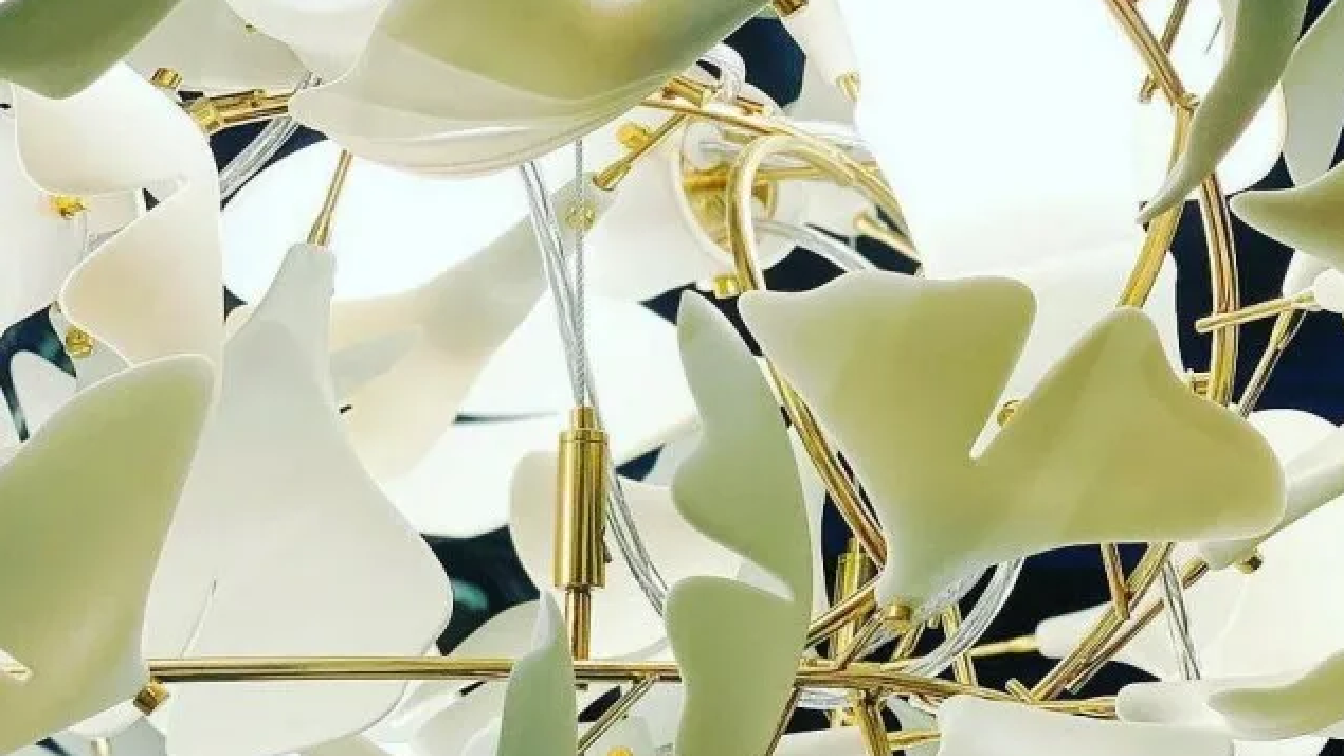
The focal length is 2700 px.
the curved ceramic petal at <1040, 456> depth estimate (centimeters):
48
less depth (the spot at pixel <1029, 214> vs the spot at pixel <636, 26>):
spot at pixel <636, 26>
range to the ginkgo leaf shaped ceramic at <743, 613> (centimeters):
45
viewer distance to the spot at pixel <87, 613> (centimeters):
47
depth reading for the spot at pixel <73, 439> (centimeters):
46
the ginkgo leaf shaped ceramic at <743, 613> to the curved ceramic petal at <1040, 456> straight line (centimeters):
7
